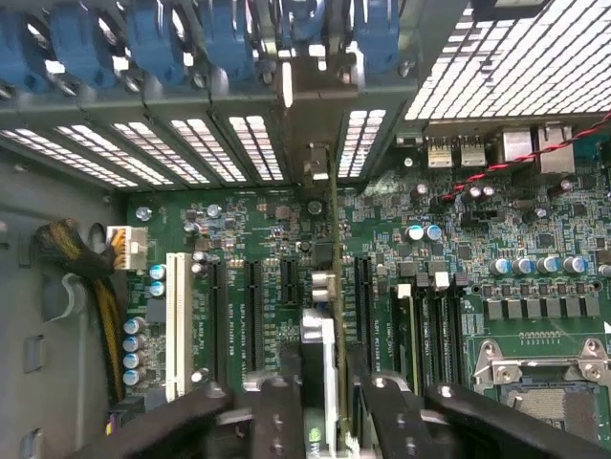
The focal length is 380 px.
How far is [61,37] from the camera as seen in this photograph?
4.02 inches

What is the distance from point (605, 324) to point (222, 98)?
23.3 cm

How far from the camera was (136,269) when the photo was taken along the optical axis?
0.21m

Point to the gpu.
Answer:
(332, 287)

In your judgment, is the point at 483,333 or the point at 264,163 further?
the point at 483,333

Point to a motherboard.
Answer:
(498, 229)

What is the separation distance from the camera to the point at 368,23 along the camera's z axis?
4.02 inches

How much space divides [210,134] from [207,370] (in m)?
0.14

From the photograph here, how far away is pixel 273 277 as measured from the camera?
0.713 ft

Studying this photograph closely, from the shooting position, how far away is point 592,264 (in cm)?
21.2

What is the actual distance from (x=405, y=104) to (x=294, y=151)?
0.175 ft

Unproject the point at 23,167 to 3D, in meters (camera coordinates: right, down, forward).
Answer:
(-0.117, -0.026, 0.155)

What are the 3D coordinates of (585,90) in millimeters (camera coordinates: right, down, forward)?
(122, -60, 162)

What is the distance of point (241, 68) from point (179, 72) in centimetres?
1.9

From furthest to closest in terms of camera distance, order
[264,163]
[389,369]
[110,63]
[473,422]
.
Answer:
[389,369]
[264,163]
[110,63]
[473,422]

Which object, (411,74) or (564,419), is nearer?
(411,74)

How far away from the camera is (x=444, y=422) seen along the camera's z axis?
9.3 cm

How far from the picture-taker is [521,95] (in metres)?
0.16

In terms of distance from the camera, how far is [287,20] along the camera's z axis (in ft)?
0.34
